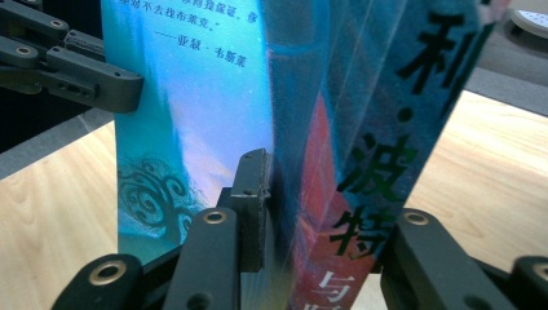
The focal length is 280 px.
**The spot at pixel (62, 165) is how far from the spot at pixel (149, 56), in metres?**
0.286 metres

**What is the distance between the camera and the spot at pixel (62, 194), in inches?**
12.2 inches

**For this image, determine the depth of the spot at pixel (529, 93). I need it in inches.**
46.6 inches

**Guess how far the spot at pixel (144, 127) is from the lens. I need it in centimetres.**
15.8 centimetres

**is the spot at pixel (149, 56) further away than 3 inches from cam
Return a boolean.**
true

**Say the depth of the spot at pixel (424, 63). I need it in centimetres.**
4.3 centimetres

